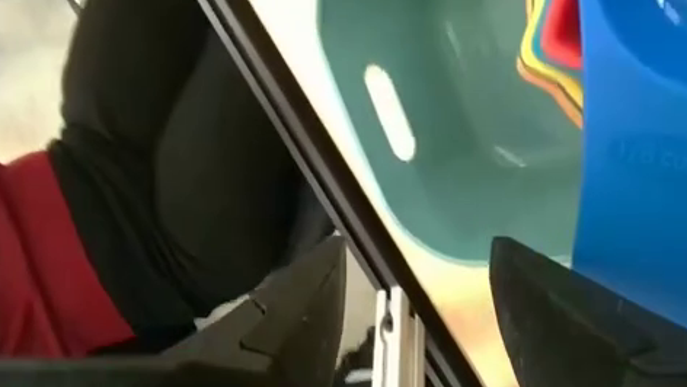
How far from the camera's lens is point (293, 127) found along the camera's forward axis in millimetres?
256

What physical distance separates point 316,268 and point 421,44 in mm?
117

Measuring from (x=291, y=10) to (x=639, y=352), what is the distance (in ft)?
0.696

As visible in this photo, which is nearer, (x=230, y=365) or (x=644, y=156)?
(x=230, y=365)

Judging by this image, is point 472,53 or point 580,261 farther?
point 472,53

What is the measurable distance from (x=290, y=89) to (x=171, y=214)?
41.1 centimetres

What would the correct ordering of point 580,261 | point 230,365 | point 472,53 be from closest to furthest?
1. point 230,365
2. point 580,261
3. point 472,53

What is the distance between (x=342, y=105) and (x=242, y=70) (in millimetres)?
126

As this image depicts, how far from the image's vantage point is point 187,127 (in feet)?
1.847

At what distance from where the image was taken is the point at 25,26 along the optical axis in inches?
91.51

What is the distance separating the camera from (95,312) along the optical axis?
0.624 m

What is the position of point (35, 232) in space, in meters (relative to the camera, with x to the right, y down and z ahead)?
(-0.364, 0.045, 0.590)

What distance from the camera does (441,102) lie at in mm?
177

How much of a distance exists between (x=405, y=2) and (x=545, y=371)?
5.11 inches

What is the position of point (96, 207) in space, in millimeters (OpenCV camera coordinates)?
(-303, 16, 607)

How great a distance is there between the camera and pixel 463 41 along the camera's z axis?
174 millimetres

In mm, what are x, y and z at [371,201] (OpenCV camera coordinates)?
(15, 4, 247)

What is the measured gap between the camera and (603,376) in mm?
63

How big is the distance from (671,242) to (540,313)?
27mm

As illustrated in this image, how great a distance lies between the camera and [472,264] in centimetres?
14.2

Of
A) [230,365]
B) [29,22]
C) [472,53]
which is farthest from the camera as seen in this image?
[29,22]

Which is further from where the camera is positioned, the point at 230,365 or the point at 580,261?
the point at 580,261

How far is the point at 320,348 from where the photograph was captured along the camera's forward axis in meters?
0.082
